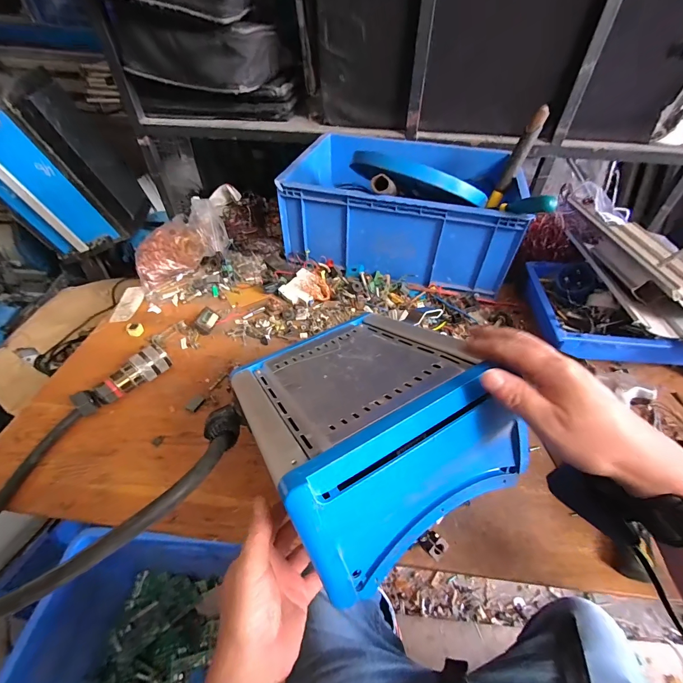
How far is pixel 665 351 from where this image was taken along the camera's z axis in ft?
1.658

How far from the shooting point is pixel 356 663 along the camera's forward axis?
0.449 m

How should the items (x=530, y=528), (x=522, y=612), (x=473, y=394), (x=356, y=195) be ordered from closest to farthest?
(x=473, y=394)
(x=530, y=528)
(x=356, y=195)
(x=522, y=612)

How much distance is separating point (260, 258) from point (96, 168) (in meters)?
0.731

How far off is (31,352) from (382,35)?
1226 millimetres

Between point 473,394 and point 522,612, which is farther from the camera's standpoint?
point 522,612

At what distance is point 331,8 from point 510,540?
1.042 m

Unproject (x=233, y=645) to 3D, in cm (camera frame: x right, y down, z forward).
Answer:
(-7.4, 21.0, 23.8)

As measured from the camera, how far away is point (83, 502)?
435mm

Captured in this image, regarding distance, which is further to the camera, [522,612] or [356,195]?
[522,612]

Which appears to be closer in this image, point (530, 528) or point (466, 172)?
point (530, 528)

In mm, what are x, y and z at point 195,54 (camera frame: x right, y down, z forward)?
(-322, -637, 782)

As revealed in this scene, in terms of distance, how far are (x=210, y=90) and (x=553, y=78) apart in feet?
2.613

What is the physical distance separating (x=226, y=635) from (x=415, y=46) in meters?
1.011

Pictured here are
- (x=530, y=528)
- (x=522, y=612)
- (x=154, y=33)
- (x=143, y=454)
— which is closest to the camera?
(x=530, y=528)

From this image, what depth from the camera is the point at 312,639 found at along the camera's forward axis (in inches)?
18.53

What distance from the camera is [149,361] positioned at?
545mm

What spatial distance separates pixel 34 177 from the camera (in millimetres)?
957

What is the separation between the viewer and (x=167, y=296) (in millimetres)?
710

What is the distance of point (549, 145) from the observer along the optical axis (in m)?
0.826

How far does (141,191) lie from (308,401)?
132.2cm

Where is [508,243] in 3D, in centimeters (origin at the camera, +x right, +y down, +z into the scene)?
(30.3, -17.7, 60.9)

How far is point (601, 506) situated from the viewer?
0.241m
